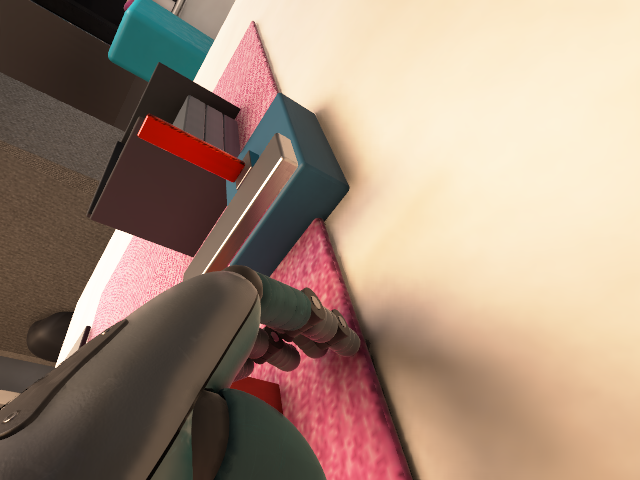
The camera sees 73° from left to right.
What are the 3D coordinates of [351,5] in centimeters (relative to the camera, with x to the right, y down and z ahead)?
(3.2, -23.5, 43.4)

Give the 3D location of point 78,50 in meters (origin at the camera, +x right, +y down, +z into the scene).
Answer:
(-2.074, -1.627, 3.719)

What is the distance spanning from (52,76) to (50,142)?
72.00 inches

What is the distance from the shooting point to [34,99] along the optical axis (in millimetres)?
2652

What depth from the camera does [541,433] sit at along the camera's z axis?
0.457ft

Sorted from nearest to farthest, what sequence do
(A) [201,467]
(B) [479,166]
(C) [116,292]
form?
(A) [201,467] < (B) [479,166] < (C) [116,292]

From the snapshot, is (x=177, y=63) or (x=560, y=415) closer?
(x=560, y=415)

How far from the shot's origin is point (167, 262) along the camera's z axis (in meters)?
0.64

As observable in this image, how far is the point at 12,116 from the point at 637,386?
9.828 feet

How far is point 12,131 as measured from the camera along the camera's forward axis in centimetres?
231.3

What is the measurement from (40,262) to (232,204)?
9.752 ft

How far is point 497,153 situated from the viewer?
0.656ft

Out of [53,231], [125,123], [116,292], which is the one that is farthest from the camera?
[125,123]

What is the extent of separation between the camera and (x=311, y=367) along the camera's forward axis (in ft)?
0.80

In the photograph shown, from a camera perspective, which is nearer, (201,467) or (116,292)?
(201,467)

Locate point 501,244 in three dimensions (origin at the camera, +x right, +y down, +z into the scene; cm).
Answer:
(7.5, 0.2, 17.9)

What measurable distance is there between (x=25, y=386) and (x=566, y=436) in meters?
3.95

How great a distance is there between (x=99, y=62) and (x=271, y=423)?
14.680 feet

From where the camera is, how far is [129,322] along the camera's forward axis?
10.8cm

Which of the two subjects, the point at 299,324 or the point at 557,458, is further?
the point at 299,324

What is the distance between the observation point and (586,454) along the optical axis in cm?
12.7

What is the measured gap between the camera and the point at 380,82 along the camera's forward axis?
1.053 ft

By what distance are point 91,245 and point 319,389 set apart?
282.9 centimetres
